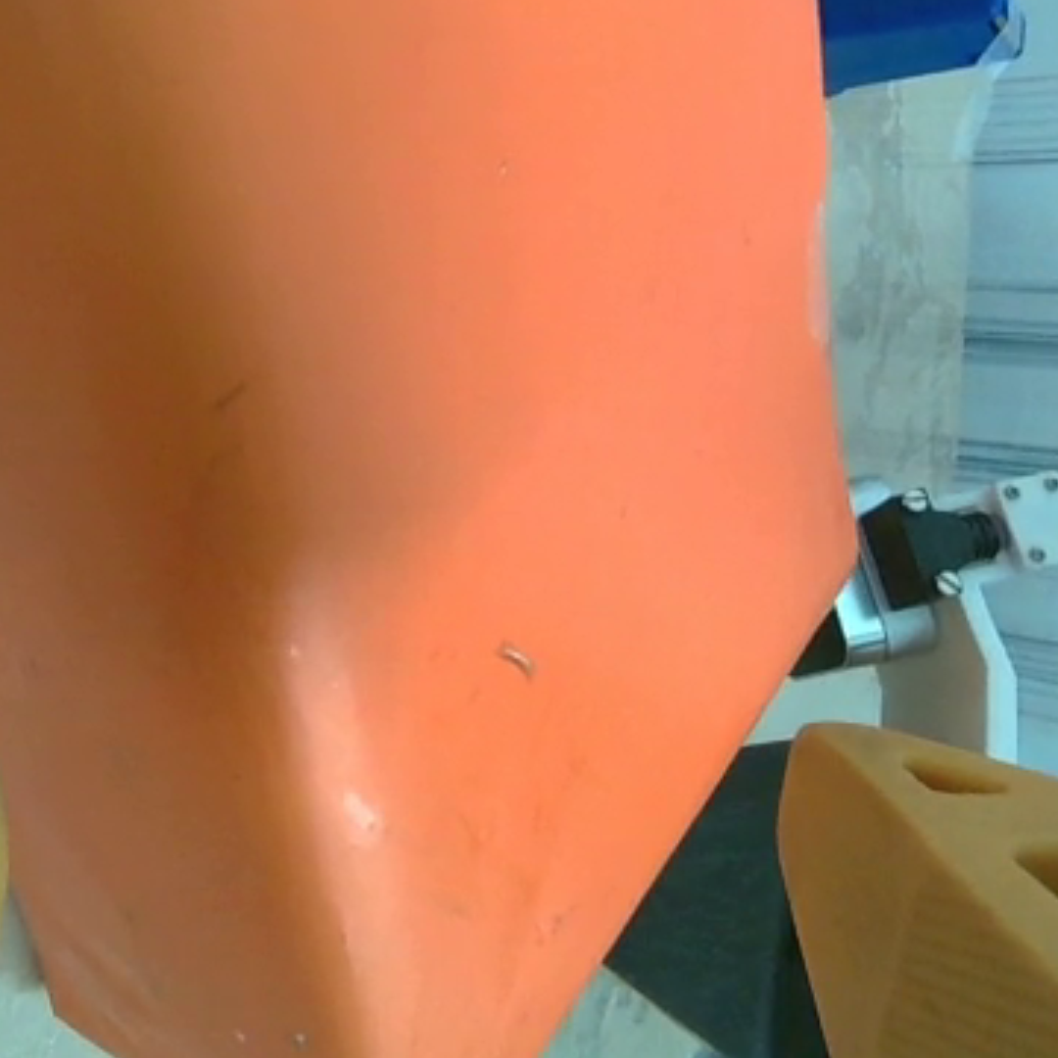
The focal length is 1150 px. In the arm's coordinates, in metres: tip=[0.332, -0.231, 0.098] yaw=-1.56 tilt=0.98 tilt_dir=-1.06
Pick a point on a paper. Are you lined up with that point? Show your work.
Paper: pixel (268, 254)
Where the gripper would land if lowered straight down: (235, 733)
Error right in the image ≈ -0.006 m, ignoring height (the point only appears right of the landing spot because of the viewpoint)
Error up in the image ≈ 0.042 m
Image right, in the arm's axes = (cos(yaw), sin(yaw)) = (cos(-1.56), sin(-1.56)) = (0.011, -1.000)
Image up, in the arm's axes = (-sin(yaw), cos(yaw)) = (1.000, 0.011)
Move = error right × image right + error up × image up = -0.006 × (0.011, -1.000) + 0.042 × (1.000, 0.011) = (0.042, 0.006) m
Goal = tip + move = (0.332, -0.231) + (0.042, 0.006) = (0.374, -0.225) m
Length of the move = √(0.042² + 0.006²) = 0.042 m
Lined up (within 0.02 m)? 0.042 ≥ 0.02, so no
